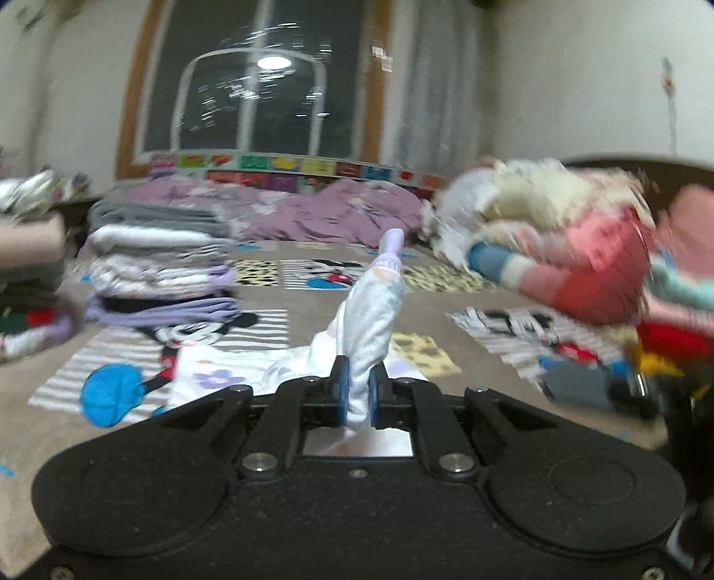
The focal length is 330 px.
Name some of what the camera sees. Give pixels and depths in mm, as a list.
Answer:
- white floral garment (375, 312): 157 mm

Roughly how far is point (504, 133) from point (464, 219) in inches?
42.72

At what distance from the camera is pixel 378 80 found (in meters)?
1.710

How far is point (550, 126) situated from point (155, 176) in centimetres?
213.0

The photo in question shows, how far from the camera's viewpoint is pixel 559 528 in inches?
1.51

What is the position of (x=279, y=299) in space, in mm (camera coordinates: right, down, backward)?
(-158, 23, -644)

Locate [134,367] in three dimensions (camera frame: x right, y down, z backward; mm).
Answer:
(-270, 96, -326)

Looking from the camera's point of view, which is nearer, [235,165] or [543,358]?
[543,358]

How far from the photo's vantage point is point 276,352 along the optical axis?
15.45 inches

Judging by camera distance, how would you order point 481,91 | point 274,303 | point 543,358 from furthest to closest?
point 481,91, point 274,303, point 543,358

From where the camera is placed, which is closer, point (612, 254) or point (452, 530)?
point (452, 530)

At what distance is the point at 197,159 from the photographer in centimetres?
154.8

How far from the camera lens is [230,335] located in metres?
0.447

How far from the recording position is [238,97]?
5.045 ft

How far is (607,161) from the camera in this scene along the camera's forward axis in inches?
41.57

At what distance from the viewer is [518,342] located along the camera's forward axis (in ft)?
1.729

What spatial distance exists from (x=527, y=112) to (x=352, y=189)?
3.720 ft

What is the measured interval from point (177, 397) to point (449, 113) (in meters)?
2.023
